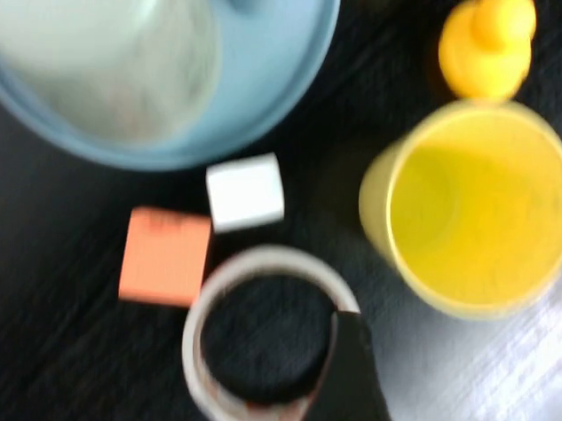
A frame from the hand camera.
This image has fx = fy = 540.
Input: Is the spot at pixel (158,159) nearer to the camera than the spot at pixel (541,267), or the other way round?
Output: the spot at pixel (541,267)
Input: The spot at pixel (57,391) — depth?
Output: around 10.9 inches
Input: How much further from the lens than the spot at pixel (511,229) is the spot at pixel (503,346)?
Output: around 2.0 inches
